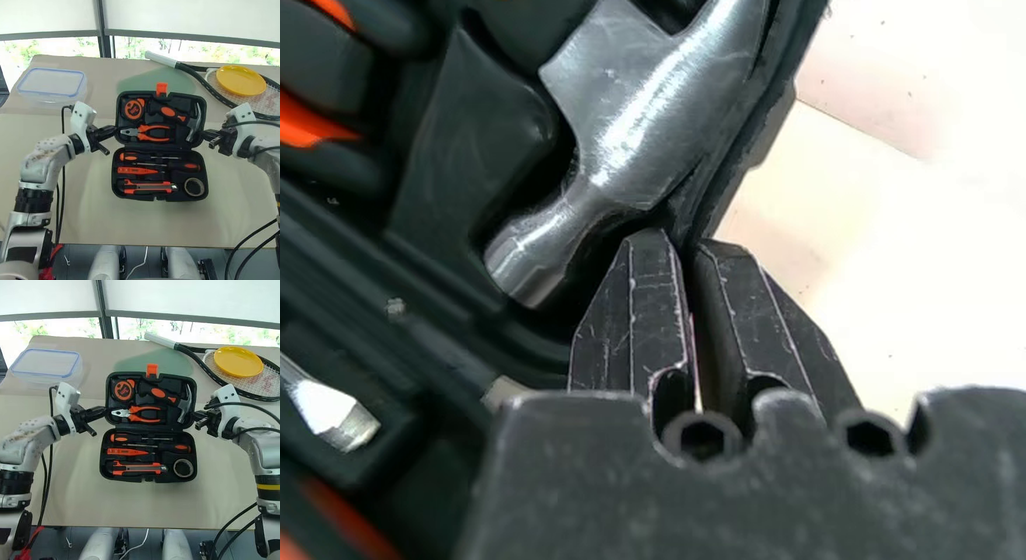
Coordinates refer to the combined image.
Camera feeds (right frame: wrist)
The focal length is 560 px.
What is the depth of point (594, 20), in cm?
9.7
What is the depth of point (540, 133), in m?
0.105
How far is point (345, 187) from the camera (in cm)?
13.8
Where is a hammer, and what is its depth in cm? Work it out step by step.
Position in the image: (634, 127)
Endpoints: (567, 41), (707, 148)
Span in pixels = √((707 - 567)² + (148 - 41)²) = 176 px
Physical span ≈ 3.1 cm
Depth = focal length × physical span / span in pixels = 560 × 3.1 / 176 = 9.9 cm
